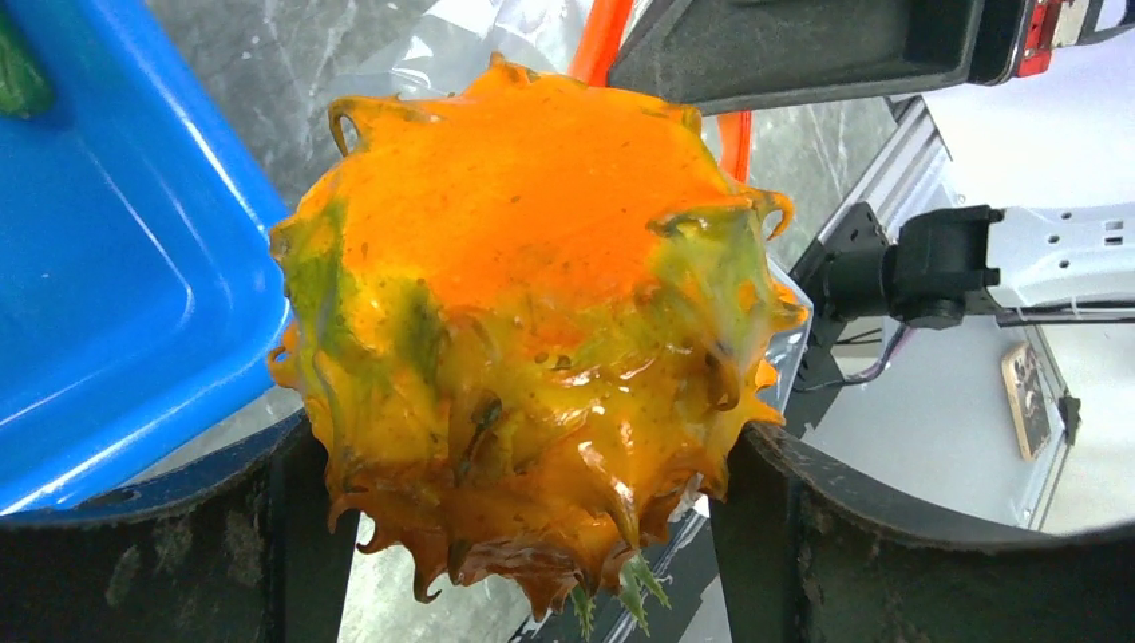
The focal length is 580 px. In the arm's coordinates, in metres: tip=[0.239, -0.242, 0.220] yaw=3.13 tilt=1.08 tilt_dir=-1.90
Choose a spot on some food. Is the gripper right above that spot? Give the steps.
Food: pixel (541, 304)
Spot straight below the gripper: (368, 387)
Error right in the image ≈ -0.036 m (measured in the arm's xy plane; from this camera angle, the point appears right of the landing spot)
Error up in the image ≈ 0.012 m
Image right, in the arm's axes = (cos(yaw), sin(yaw)) = (cos(3.13), sin(3.13)) = (-1.000, 0.012)
Image up, in the arm's axes = (-sin(yaw), cos(yaw)) = (-0.012, -1.000)
Move = error right × image right + error up × image up = -0.036 × (-1.000, 0.012) + 0.012 × (-0.012, -1.000) = (0.036, -0.012) m
New position = tip + move = (0.239, -0.242) + (0.036, -0.012) = (0.275, -0.254) m
Distance to move = √(0.036² + (-0.012)²) = 0.038 m
Lined up (within 0.02 m)? 0.038 ≥ 0.02, so no
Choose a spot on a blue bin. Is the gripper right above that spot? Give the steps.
Blue bin: pixel (143, 304)
Spot straight below the gripper: (368, 387)
Error right in the image ≈ -0.109 m
Error up in the image ≈ 0.038 m
Image right, in the arm's axes = (cos(yaw), sin(yaw)) = (cos(3.13), sin(3.13)) = (-1.000, 0.012)
Image up, in the arm's axes = (-sin(yaw), cos(yaw)) = (-0.012, -1.000)
Move = error right × image right + error up × image up = -0.109 × (-1.000, 0.012) + 0.038 × (-0.012, -1.000) = (0.109, -0.039) m
New position = tip + move = (0.239, -0.242) + (0.109, -0.039) = (0.348, -0.281) m
Distance to move = √(0.109² + (-0.039)²) = 0.116 m
Lined up (within 0.02 m)? 0.116 ≥ 0.02, so no
